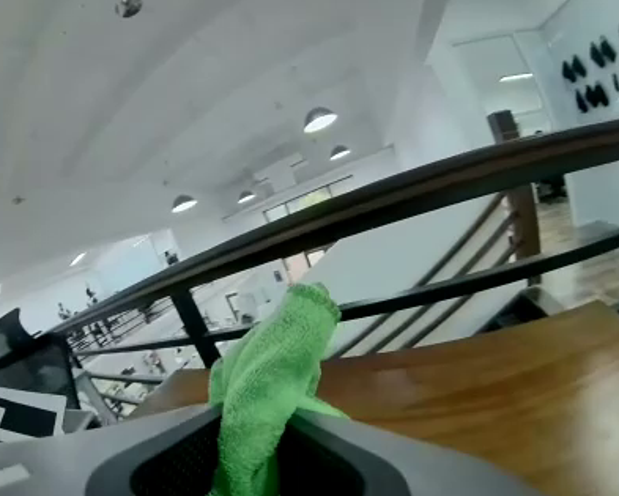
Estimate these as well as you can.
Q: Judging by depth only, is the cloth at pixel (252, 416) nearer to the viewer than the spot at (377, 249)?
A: yes
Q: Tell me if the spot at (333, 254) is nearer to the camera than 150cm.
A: no
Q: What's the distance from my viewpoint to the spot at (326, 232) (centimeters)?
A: ~47.8cm
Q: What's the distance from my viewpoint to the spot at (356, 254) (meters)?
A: ~2.029m
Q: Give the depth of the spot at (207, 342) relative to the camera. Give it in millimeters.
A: ~641mm
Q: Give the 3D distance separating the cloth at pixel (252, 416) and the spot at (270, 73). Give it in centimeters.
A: ~461.8cm
